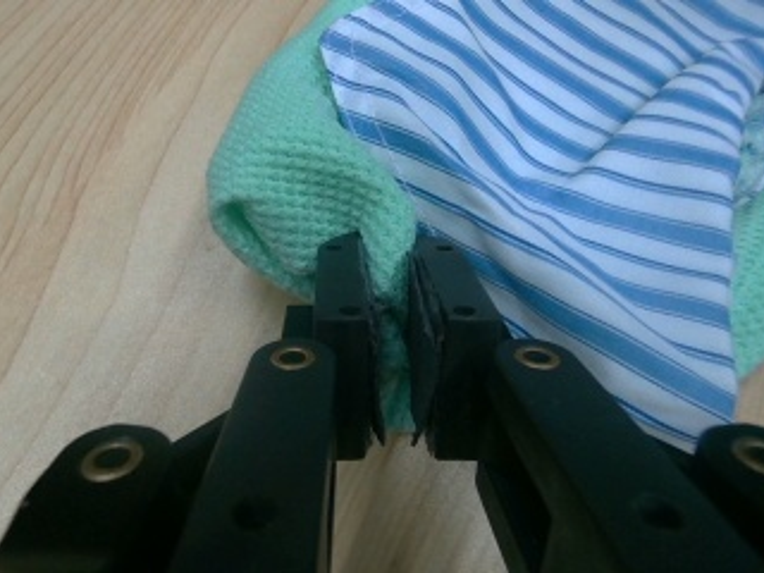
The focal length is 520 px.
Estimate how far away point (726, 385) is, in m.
0.097
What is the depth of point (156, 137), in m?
0.135
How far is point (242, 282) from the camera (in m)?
0.120
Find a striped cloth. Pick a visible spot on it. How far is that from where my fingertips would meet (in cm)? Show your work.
Where the fingertips would meet: at (395, 296), depth ≈ 11.2 cm
Striped cloth: at (578, 125), depth ≈ 12.9 cm
Ahead = object depth - fingertip depth = 12.9 - 11.2 = 1.7 cm
Right of the fingertips ≈ 4.8 cm
Down from the fingertips ≈ -4.2 cm
Distance = √(ahead² + right² + down²) = √(1.7² + 4.8² + (-4.2)²) = 6.6 cm
